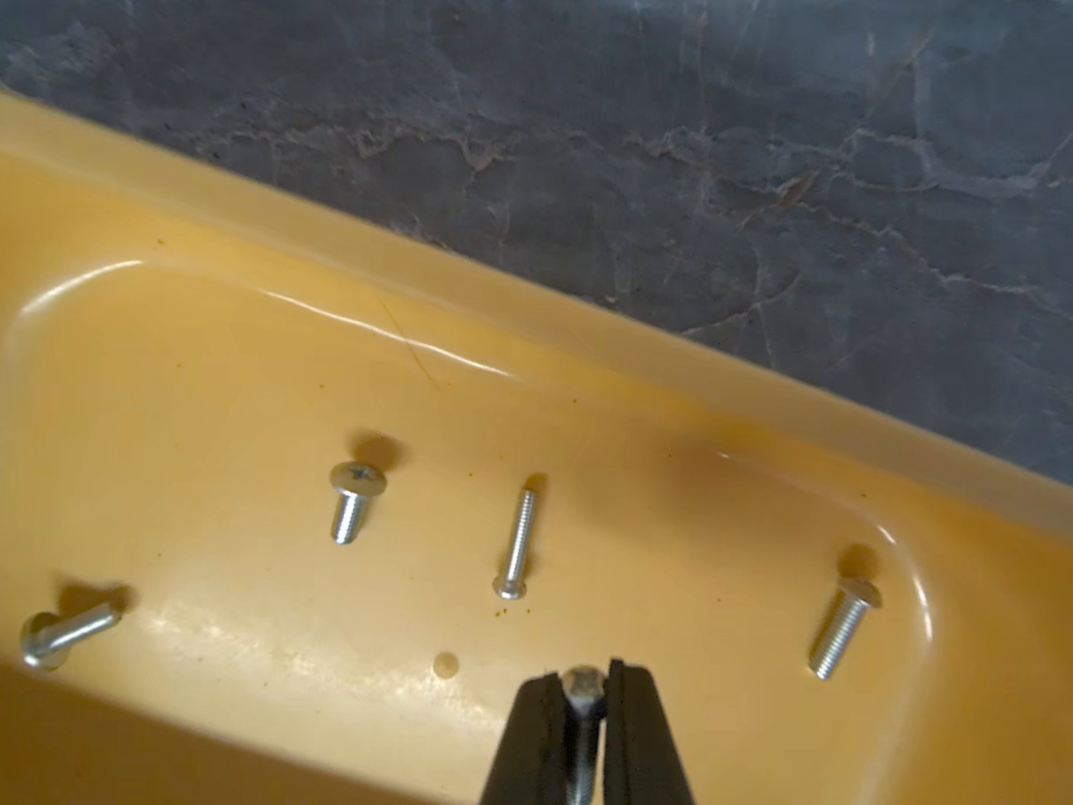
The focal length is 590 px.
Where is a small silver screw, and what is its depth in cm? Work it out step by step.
Location: (856, 593)
Edges: (823, 679), (865, 579)
Span in the image = √((865 − 823)² + (679 − 579)²) = 108 px
True span ≈ 2.4 cm
Depth = focal length × true span / span in the image = 590 × 2.4 / 108 = 13.1 cm
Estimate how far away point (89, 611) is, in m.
0.13
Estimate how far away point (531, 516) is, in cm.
13.4
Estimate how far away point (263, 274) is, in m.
0.12
